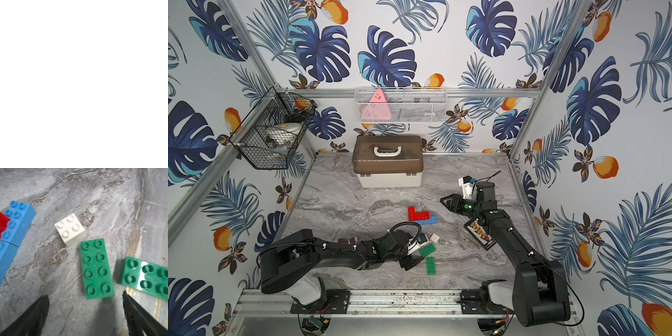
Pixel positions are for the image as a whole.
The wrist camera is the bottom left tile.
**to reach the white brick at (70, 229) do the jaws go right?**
No

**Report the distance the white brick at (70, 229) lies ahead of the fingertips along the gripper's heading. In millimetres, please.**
Roughly 60 mm

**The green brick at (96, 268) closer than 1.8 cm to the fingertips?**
No

